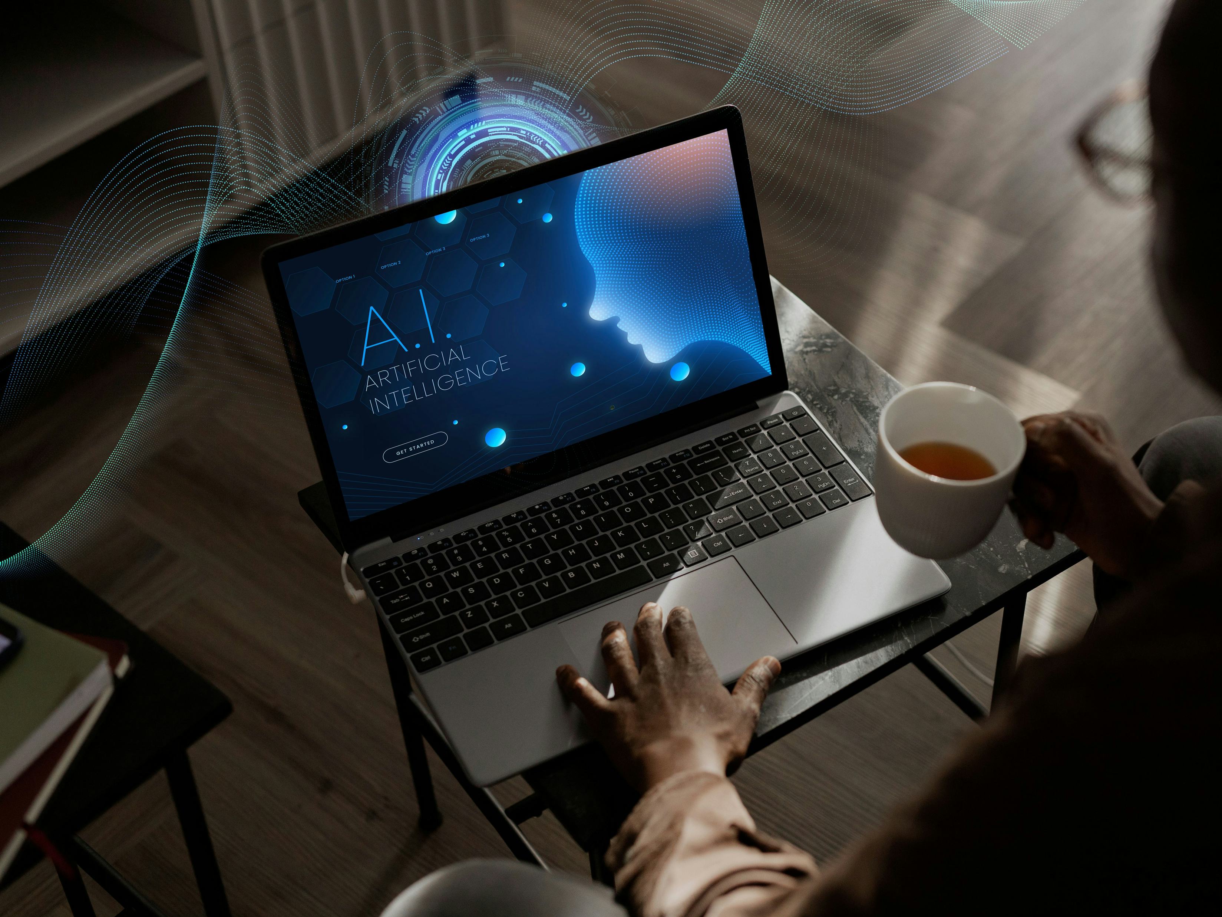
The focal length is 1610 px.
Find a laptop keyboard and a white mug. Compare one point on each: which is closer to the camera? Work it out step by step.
Laptop keyboard: at (610, 538), depth: about 113.9 cm
White mug: at (934, 496), depth: about 99.8 cm
Comparison: 99.8 < 113.9
Closer to the camera: white mug
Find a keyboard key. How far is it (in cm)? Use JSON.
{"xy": [587, 595], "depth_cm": 110.6}
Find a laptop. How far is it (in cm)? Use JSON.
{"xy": [575, 431], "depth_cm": 117.7}
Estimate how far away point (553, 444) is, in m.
1.17
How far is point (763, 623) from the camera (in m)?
1.10
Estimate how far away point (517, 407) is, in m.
1.16
